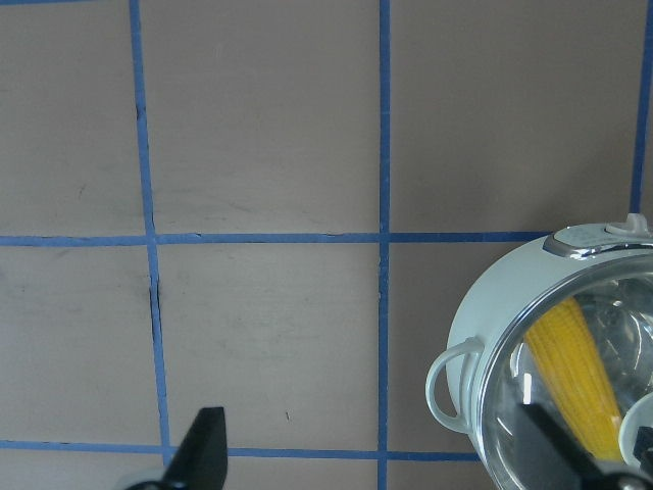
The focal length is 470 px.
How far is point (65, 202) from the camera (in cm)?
48.4
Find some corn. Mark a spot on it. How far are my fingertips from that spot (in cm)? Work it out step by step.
Where the fingertips would meet: at (365, 416), depth ≈ 16.0 cm
Corn: at (558, 341), depth ≈ 37.9 cm
Ahead = object depth - fingertip depth = 37.9 - 16.0 = 21.9 cm
Right of the fingertips ≈ 17.1 cm
Down from the fingertips ≈ 2.0 cm
Distance = √(ahead² + right² + down²) = √(21.9² + 17.1² + 2.0²) = 27.9 cm
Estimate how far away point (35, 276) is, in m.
0.500
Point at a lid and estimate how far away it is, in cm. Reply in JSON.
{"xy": [574, 356], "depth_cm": 38.0}
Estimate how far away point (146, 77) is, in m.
0.459
